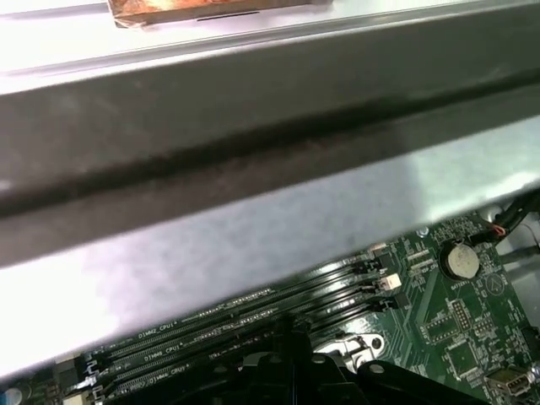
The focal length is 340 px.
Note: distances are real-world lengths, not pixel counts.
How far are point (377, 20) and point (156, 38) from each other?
0.536ft

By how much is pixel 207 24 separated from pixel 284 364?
221 millimetres

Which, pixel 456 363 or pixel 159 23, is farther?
pixel 159 23

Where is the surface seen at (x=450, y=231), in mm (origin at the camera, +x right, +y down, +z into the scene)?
(110, 15, 200)

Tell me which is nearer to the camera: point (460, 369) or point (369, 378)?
point (369, 378)

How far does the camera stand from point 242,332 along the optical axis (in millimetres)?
163

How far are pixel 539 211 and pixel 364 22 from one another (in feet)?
0.614

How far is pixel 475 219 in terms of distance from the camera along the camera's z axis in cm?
20.1

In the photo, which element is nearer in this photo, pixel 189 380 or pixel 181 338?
pixel 189 380

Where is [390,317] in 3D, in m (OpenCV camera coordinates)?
(0.066, 0.060, 0.180)

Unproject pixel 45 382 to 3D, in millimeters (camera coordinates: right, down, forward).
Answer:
(-92, 72, 136)

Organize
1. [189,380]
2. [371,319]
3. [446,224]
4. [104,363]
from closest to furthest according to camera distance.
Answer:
[189,380] → [104,363] → [371,319] → [446,224]

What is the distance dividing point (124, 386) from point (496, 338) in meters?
0.199

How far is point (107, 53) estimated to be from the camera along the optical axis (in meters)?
0.208

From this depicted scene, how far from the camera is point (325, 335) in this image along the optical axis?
17.0 centimetres

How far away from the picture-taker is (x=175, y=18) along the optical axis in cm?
22.0

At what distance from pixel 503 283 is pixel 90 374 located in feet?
0.738

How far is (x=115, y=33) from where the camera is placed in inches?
8.33

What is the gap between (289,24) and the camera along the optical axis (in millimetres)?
240

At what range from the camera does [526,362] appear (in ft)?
0.620

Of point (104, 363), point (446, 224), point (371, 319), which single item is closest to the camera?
point (104, 363)

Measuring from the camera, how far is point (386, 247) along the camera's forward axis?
0.190 m

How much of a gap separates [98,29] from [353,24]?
17.8 cm
